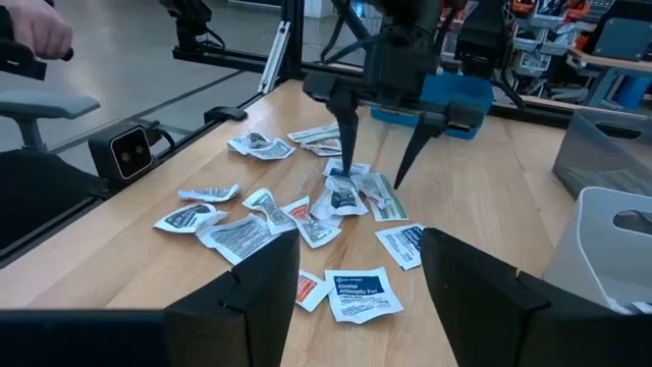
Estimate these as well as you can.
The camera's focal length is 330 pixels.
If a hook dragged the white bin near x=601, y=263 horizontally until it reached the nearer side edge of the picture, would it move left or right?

Right.

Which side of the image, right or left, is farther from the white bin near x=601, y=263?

Left.

